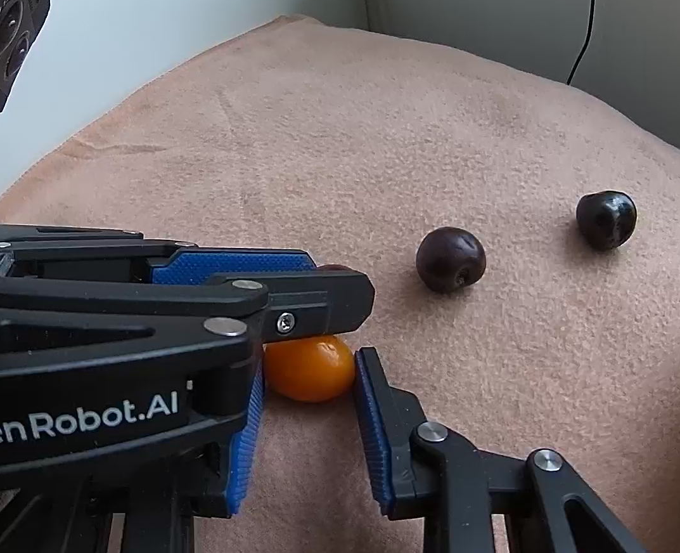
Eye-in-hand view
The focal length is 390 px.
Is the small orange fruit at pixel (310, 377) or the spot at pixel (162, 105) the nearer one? the small orange fruit at pixel (310, 377)
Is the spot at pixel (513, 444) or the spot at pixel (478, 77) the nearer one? the spot at pixel (513, 444)
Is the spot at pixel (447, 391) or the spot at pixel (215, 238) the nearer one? the spot at pixel (447, 391)
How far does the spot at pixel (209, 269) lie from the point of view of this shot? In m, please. 0.117 m
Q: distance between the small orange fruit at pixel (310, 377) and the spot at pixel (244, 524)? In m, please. 0.051 m
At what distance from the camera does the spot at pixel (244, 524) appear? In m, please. 0.098 m
